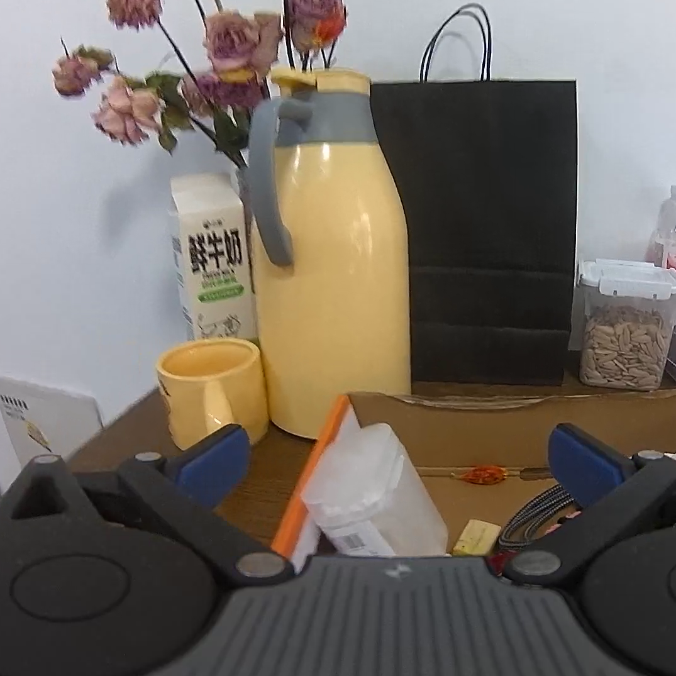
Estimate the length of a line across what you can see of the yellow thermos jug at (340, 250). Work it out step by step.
Actual size ≈ 13.1 cm
Edges: (252, 255), (407, 247)
Size in the image = √((407 - 252)² + (255 - 247)²) = 155 px
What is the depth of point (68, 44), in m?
0.59
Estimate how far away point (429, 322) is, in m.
0.52
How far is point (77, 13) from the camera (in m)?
0.57
